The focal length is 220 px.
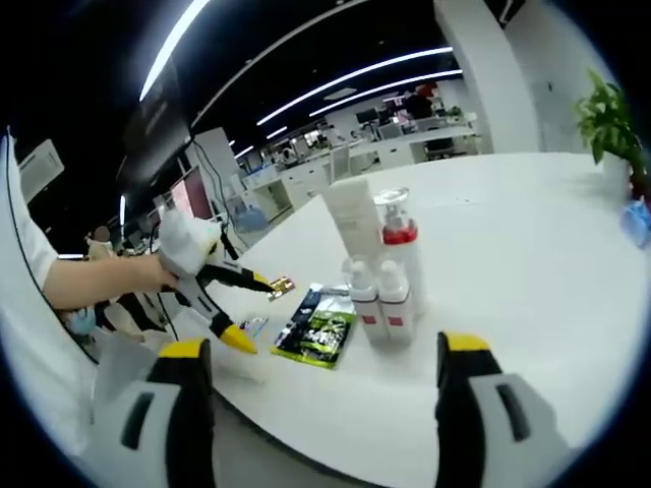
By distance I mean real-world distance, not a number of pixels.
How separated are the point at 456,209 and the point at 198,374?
56.1 cm

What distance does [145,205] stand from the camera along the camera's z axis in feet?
10.952

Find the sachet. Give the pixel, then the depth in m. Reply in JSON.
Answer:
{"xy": [317, 330], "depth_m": 0.298}

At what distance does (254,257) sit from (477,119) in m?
3.055

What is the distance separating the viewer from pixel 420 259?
0.221 m

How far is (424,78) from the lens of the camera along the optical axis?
370.5cm

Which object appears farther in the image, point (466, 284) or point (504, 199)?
point (504, 199)

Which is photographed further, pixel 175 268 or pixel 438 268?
pixel 438 268

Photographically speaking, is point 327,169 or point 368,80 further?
point 368,80

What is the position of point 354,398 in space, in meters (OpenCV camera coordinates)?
(0.034, 0.170, 0.188)

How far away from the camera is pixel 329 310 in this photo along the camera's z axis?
1.079 feet

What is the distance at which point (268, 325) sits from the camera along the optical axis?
13.86 inches

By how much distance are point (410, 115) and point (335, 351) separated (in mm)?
4757

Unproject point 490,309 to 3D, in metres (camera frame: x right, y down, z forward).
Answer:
(0.216, 0.086, 0.204)

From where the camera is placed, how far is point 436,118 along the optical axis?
2.823 meters

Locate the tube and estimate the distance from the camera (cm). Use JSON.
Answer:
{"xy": [354, 219], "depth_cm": 23.5}

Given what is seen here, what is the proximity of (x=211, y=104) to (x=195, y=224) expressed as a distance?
158.13 inches

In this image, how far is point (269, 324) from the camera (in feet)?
1.162

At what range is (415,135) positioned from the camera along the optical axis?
103.17 inches
